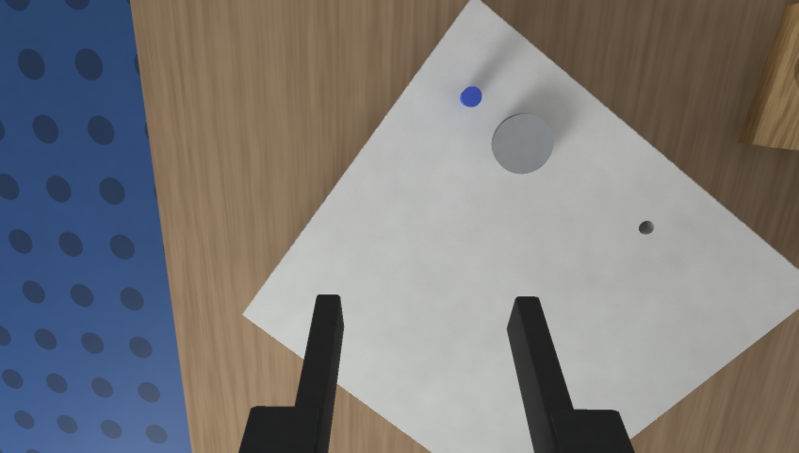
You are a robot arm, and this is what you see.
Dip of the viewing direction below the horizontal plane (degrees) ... 72
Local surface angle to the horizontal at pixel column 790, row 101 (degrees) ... 0
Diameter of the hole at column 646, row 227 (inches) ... 0.3
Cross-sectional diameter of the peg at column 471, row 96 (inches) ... 0.3
